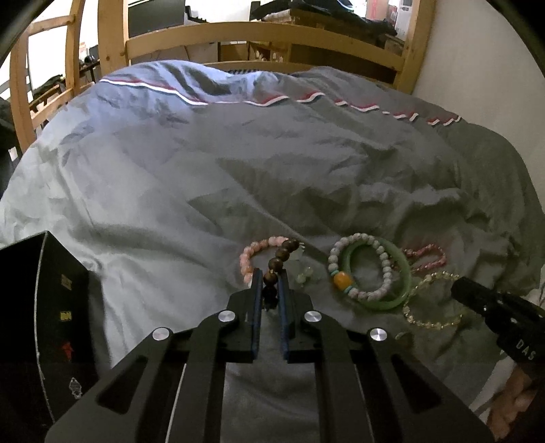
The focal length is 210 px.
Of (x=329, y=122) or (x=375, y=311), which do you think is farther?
(x=329, y=122)

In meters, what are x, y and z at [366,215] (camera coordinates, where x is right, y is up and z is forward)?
(0.096, 0.012, 0.196)

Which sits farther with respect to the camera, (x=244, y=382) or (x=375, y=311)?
(x=375, y=311)

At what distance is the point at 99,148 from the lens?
185mm

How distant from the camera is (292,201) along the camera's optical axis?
0.623ft

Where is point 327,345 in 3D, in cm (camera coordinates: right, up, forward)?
(1.9, -4.1, 6.3)

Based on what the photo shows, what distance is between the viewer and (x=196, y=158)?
0.705ft

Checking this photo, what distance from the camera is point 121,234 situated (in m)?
0.144

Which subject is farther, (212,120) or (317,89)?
(317,89)

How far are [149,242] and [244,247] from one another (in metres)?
0.078

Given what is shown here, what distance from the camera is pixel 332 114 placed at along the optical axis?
29.6 centimetres

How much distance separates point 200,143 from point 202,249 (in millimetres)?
155

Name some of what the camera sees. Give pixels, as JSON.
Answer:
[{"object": "green bangle", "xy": [396, 300]}, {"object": "dark bead bracelet", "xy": [277, 264]}, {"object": "black box", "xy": [51, 300]}]

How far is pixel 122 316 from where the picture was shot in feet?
0.393

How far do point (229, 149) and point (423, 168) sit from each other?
285mm

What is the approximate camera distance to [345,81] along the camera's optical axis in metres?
0.383

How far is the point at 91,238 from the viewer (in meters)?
0.146

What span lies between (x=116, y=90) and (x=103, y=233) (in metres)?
0.276
